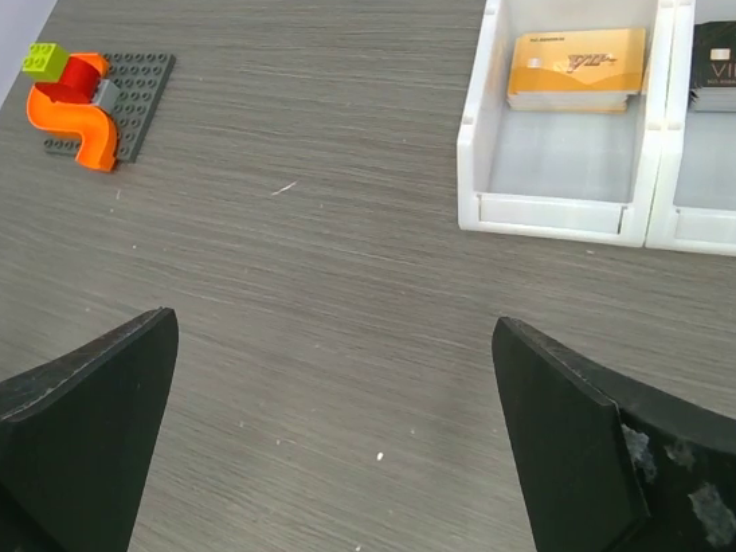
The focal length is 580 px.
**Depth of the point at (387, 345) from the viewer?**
About 43.7 cm from the camera.

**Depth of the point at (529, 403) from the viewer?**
About 12.3 cm from the camera.

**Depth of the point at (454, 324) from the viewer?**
About 42.6 cm from the camera.

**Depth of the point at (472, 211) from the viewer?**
About 40.8 cm from the camera.

